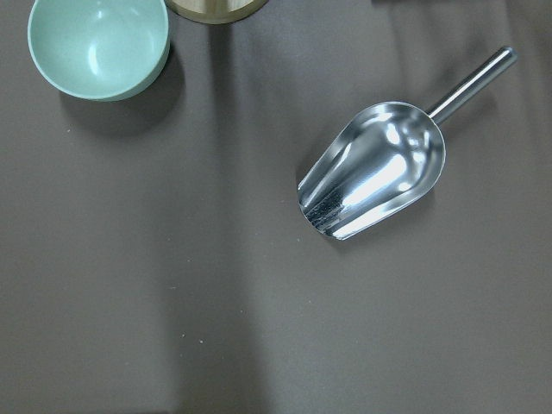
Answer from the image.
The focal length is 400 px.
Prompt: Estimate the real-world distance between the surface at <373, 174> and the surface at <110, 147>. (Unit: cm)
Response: 27.3 cm.

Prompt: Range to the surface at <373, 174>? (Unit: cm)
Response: 39.0 cm.

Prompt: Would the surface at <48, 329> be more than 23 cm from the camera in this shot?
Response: Yes.

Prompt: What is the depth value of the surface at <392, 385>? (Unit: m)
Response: 0.396 m.

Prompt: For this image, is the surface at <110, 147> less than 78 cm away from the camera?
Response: Yes.

